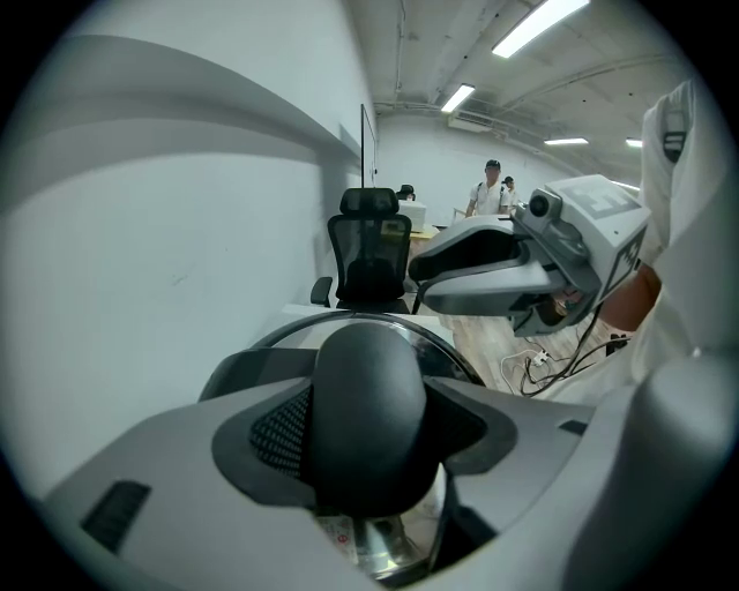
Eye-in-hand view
- Camera distance of the surface at (424, 261)?
- 0.13 meters
- Camera distance of the surface at (454, 187)?
- 3.86 meters
- Camera distance of the surface at (435, 162)?
- 3.67 meters
- Camera distance of the surface at (311, 263)?
- 1.08 meters
- Camera distance of the surface at (213, 268)?
- 0.39 meters
- Camera distance of the surface at (428, 271)?
- 0.14 meters
- Could you estimate how far the surface at (253, 211) is from the camera?
- 0.53 meters
- How far are the surface at (428, 271) and the surface at (424, 261) from each other?
- 0.01 meters
